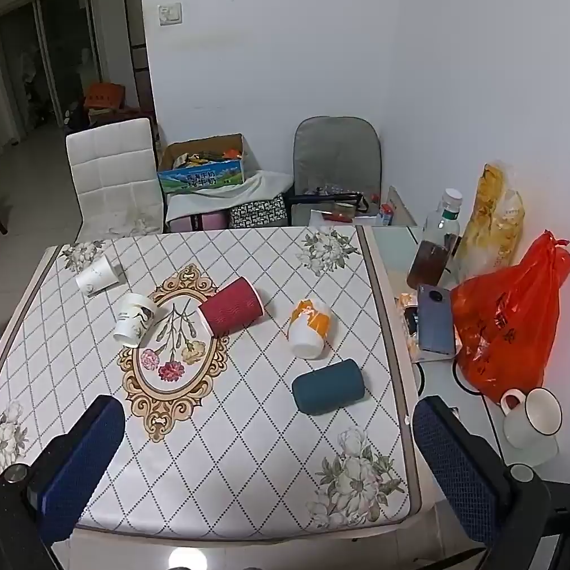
**On a slide of this picture viewed from its reverse side, which way from the white cup near <534, 420> is the red cup near <235, 306>, left or right?**
Right.

**Which side of the white cup near <534, 420>, right or left in the camera view, faces away from the red cup near <235, 306>?**
Right.

**Which of the white cup near <534, 420> or the orange-and-white cup near <310, 321> would a wiper moving upward from the image's bottom border reach sooner?**
The white cup.

